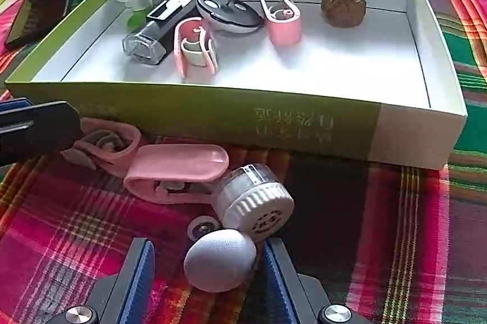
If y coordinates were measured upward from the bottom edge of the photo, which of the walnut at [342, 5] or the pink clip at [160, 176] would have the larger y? the walnut
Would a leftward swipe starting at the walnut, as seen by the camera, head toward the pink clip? yes
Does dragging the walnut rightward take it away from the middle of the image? yes
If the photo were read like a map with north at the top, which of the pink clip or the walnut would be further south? the pink clip
